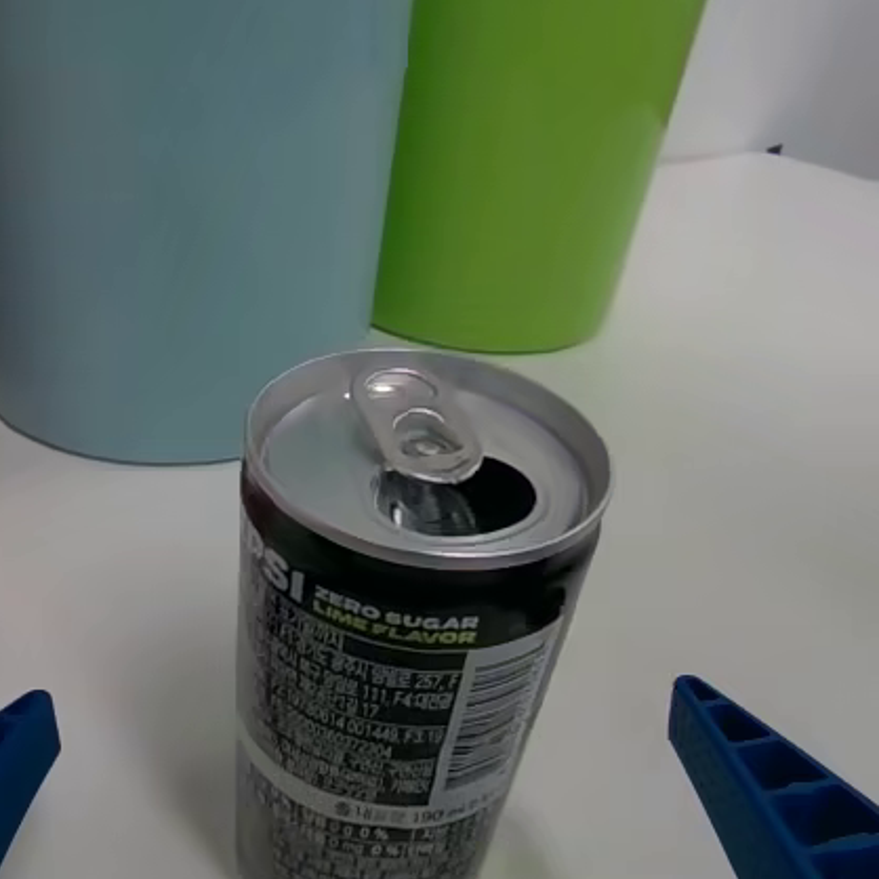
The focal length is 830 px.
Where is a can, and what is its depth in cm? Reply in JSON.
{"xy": [421, 640], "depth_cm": 10.5}
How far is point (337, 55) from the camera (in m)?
0.226
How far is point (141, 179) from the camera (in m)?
0.225
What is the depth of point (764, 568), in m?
0.264
